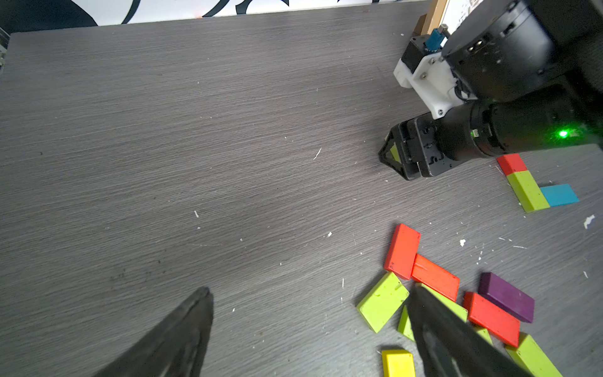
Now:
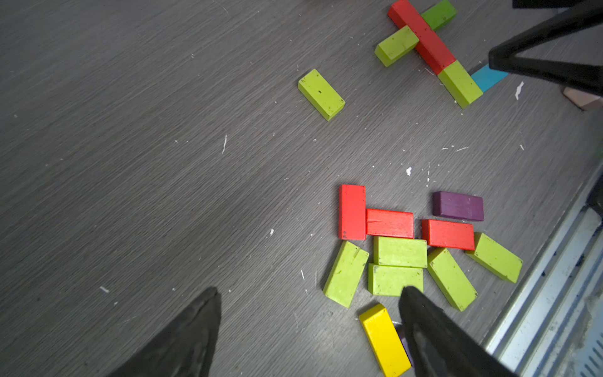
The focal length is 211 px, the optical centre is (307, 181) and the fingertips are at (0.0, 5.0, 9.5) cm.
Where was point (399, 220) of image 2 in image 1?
[445, 278]
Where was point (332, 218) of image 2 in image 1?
[382, 249]
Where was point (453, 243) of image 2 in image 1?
[495, 328]
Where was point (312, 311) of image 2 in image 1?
[341, 320]
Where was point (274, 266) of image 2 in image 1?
[322, 263]
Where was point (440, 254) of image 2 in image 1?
[479, 331]
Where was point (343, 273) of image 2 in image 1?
[381, 298]
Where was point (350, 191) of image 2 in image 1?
[407, 232]
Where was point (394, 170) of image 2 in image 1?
[449, 235]
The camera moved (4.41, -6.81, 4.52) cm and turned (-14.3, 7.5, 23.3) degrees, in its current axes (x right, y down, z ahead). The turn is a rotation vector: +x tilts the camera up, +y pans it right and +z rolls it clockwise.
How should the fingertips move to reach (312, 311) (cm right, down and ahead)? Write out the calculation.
Same point in image 1: (341, 320)
Lens distortion: small
Corrected for the turn = (341, 320) rotated by (14.3, -7.5, -23.3) degrees = (347, 237)
Shift in y = 237 − 311 = -74 px
Pixels from centre = 237 − 181 = 56 px
Depth = (focal length × move down − pixels from centre × move ahead) / shift = (211 × (-6.81) − 56 × 4.52) / (-74) = (-1436.91 − 253.12) / (-74) = -1690.03 / (-74) = 22.8 cm
Right of the camera ≈ 0.5 cm
Down from the camera ≈ 13.2 cm
Offset = (right, down, depth) − fingertips = (0.5, 13.2, 22.8) − (0.0, 5.0, 9.5) = (0.5, 8.2, 13.3) cm
Between the fingers? no
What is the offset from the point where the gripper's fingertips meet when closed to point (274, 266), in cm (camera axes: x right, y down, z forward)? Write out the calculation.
Same point in image 1: (322, 263)
Lens distortion: small
Corrected for the turn = (322, 263) rotated by (14.3, -7.5, -23.3) degrees = (314, 201)
Shift in y = 201 − 266 = -65 px
Pixels from centre = 201 − 181 = 20 px
Depth = (focal length × move down − pixels from centre × move ahead) / shift = (211 × (-6.81) − 20 × 4.52) / (-65) = (-1436.91 − 90.4) / (-65) = -1527.31 / (-65) = 23.5 cm
Right of the camera ≈ -3.7 cm
Down from the camera ≈ 8.9 cm
Offset = (right, down, depth) − fingertips = (-3.7, 8.9, 23.5) − (0.0, 5.0, 9.5) = (-3.7, 3.9, 14.0) cm
Between the fingers? no
